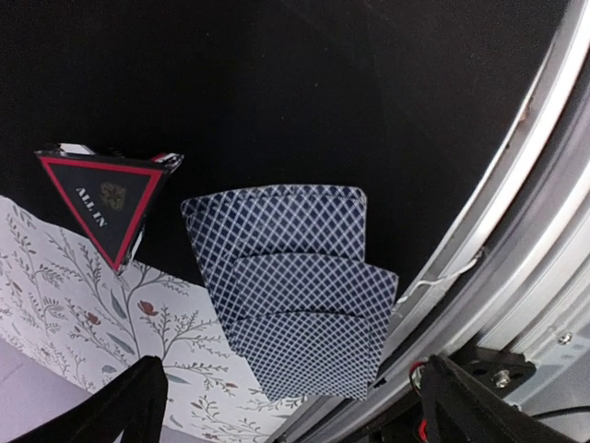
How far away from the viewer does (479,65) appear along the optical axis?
7.4cm

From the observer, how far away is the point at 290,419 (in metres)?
0.213

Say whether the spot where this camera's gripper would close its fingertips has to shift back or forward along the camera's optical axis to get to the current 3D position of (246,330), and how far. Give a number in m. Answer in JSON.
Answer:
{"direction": "forward", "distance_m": 0.040}

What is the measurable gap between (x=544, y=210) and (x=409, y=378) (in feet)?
0.360

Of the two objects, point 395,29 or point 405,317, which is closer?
point 395,29

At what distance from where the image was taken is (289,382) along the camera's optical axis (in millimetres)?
162

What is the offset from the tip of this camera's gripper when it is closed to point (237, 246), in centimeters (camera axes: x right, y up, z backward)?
(-2.0, 4.1, -1.8)

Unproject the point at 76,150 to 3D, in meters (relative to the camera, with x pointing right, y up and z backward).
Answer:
(-0.086, 0.027, -0.103)

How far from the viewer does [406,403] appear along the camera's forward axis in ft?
0.543

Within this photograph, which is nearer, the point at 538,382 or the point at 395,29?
the point at 395,29

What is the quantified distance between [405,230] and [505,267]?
0.058 metres

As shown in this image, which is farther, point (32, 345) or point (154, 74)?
point (32, 345)

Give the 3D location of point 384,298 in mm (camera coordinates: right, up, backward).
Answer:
(36, -31, -115)

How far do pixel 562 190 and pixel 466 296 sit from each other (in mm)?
70

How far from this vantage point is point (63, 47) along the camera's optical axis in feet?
0.270

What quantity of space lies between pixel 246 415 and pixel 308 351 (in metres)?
0.119

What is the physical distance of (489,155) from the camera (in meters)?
0.088

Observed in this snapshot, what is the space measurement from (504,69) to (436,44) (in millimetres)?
24

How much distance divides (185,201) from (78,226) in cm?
7.0

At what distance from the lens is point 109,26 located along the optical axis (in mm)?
79

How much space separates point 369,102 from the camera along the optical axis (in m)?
0.086

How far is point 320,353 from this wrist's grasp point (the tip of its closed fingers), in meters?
0.053

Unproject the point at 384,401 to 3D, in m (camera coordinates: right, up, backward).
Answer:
(0.061, -0.121, -0.177)

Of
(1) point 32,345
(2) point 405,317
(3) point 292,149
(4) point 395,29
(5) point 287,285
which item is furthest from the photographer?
(1) point 32,345

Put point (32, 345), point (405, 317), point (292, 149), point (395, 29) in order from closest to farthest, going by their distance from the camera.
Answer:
point (395, 29), point (292, 149), point (405, 317), point (32, 345)

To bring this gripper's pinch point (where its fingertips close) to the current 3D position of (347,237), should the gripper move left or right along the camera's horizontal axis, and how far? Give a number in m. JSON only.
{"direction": "right", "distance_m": 0.018}

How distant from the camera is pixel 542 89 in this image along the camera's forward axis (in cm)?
8.6
